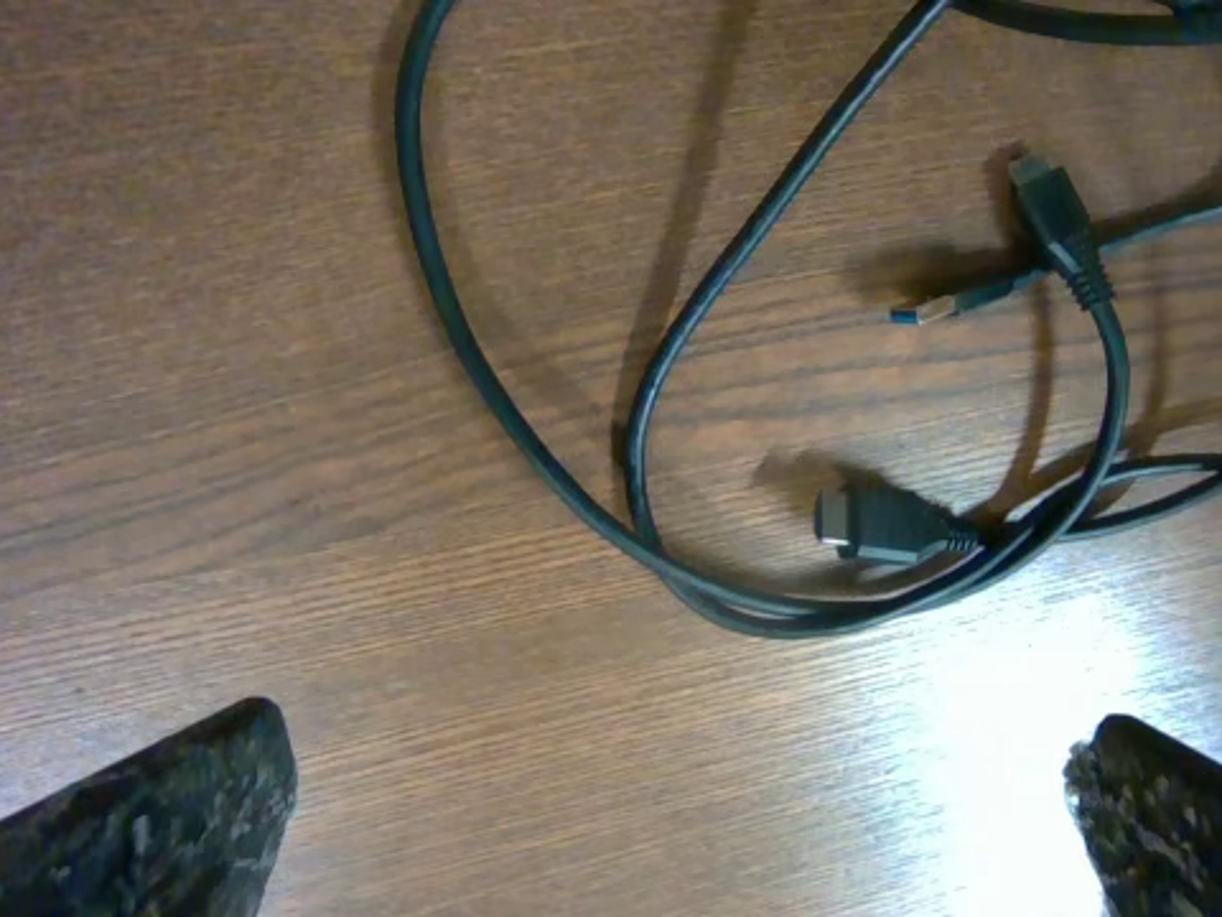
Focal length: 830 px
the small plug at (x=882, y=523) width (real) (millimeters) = 20
